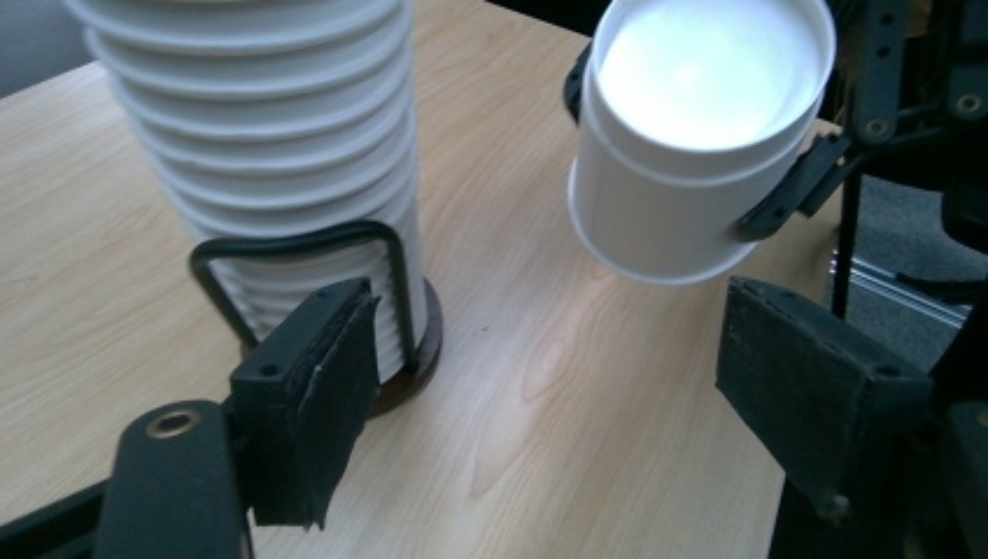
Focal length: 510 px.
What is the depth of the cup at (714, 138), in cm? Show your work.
True span: about 6.0 cm
Endpoints: (582, 120), (797, 150)
Apparent span = sqrt((797 - 582)^2 + (150 - 120)^2) = 217 px
Depth = focal length * true span / apparent span = 510 * 6.0 / 217 = 14.1 cm
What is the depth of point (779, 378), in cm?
8.3
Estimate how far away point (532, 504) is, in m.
0.237
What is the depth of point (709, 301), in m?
0.320
